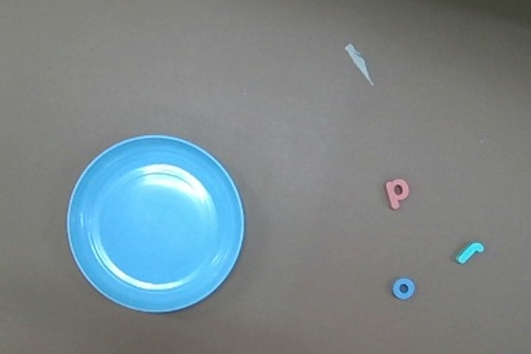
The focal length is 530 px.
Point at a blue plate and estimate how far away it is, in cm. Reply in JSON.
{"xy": [154, 208], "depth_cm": 60.9}
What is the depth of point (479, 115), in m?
0.609
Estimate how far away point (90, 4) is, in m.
0.597
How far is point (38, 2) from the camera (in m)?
0.596
